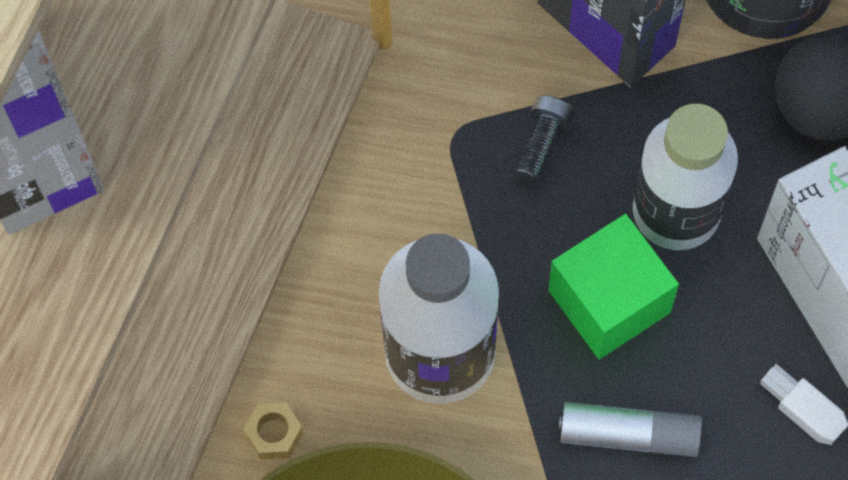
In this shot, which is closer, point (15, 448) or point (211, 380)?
point (15, 448)

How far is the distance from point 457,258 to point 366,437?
0.497 ft

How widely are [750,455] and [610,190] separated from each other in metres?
0.161

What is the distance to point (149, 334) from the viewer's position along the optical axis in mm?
1149

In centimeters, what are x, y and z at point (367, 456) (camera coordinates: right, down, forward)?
(-2.8, 10.7, 109.3)

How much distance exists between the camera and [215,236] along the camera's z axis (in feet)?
3.830

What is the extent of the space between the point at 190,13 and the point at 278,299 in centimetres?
25.7

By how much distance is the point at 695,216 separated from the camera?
44.21 inches

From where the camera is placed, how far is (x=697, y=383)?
3.752ft

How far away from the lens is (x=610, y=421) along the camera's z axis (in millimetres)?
1115

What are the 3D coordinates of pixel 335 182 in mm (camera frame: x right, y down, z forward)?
(-47, -31, 1186)

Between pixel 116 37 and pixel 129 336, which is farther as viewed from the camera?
pixel 129 336

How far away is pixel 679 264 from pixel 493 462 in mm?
146

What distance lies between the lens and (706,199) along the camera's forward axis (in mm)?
1103

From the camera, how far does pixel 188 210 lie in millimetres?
1173

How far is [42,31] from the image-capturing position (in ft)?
3.084

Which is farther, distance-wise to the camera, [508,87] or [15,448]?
[508,87]
